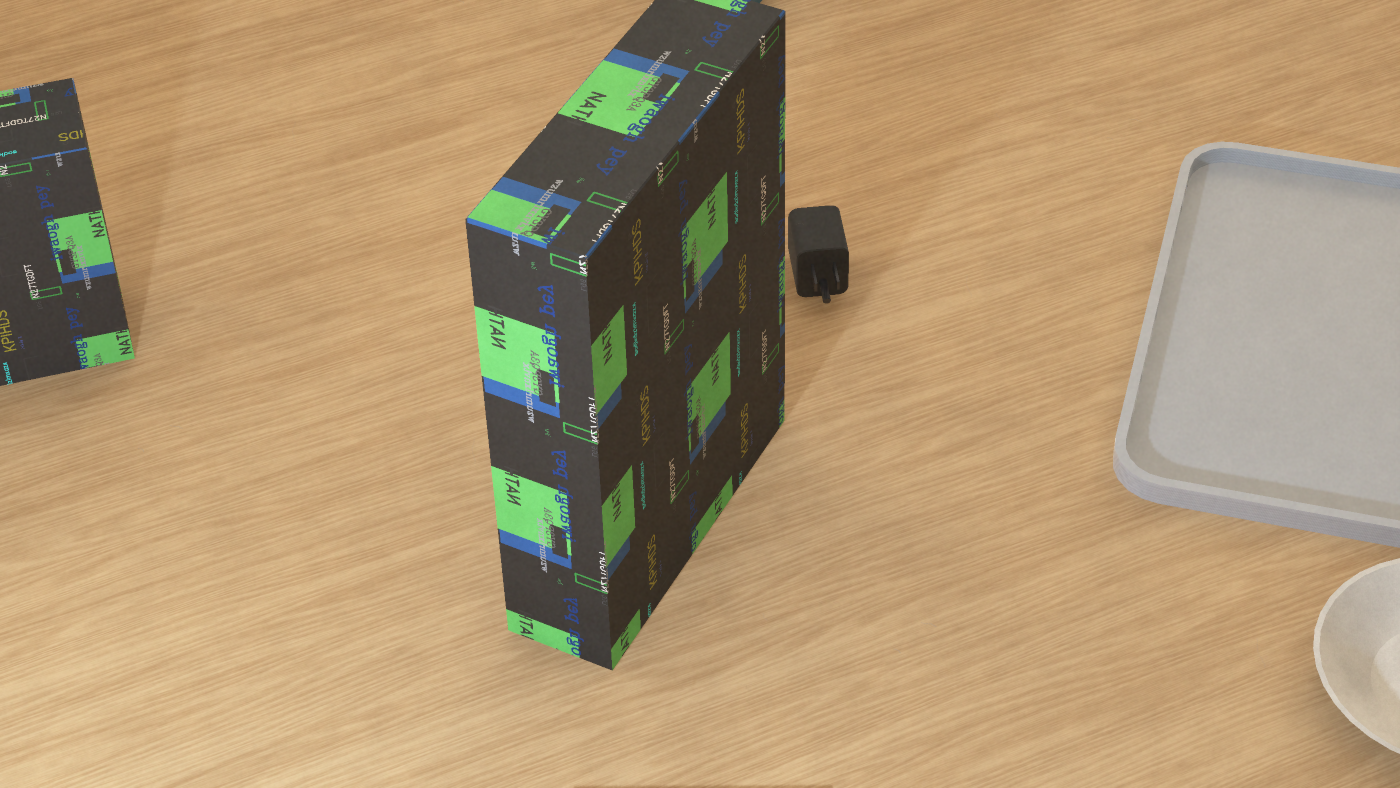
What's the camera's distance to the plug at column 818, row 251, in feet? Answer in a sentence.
The distance from the camera to the plug at column 818, row 251 comes out to 5.2 feet.
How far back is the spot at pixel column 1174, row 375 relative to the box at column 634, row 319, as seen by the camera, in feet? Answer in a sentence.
Depth-wise, the spot at pixel column 1174, row 375 exceeds the box at column 634, row 319 by 0.9 feet.
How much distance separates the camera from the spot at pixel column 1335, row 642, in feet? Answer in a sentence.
The image puts the spot at pixel column 1335, row 642 at a depth of 4.6 feet.
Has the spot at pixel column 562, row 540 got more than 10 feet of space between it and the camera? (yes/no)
no
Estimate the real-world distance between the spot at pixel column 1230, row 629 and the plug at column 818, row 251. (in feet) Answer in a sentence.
The plug at column 818, row 251 lies at a distance from the spot at pixel column 1230, row 629 of about 1.1 feet.
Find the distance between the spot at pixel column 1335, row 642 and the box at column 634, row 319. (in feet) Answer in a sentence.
The actual distance between the spot at pixel column 1335, row 642 and the box at column 634, row 319 is close to 1.3 feet.
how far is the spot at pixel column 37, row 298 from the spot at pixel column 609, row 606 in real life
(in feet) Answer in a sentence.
From the spot at pixel column 609, row 606 to the spot at pixel column 37, row 298 it is 1.3 feet.
